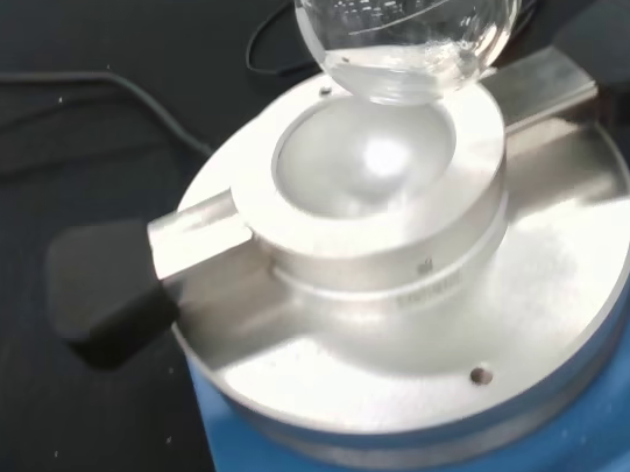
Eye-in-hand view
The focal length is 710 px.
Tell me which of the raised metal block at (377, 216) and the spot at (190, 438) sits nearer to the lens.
Closer: the raised metal block at (377, 216)
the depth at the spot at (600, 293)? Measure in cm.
Somewhere near 18.2 cm.
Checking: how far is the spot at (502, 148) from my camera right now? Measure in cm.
18.5 cm.
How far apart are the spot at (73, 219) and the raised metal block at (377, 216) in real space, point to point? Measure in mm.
About 256 mm.
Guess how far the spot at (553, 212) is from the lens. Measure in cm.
20.0 cm, roughly.
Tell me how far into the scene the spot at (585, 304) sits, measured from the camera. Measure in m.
0.181 m, roughly.
